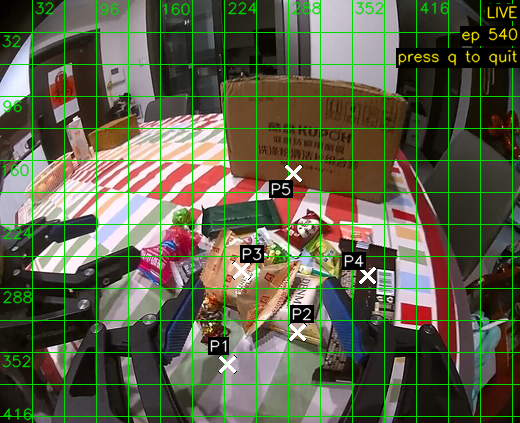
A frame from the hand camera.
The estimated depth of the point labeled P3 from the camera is 0.135 m.
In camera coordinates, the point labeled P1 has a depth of 0.119 m.
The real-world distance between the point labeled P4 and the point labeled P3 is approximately 0.100 m.
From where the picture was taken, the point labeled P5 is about 0.264 m away.
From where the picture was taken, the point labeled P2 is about 0.121 m away.
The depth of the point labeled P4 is 0.142 m.
